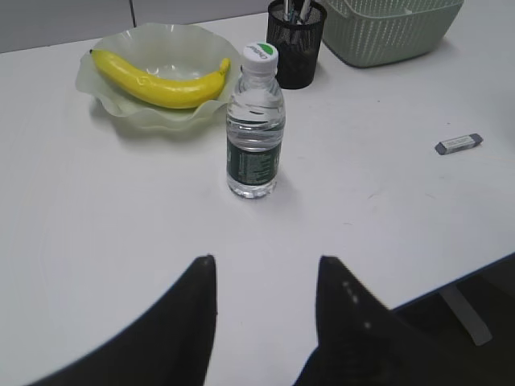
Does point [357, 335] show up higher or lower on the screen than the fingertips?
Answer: lower
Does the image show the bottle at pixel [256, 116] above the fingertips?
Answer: yes
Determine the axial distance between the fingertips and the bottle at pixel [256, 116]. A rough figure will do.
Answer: 10 inches
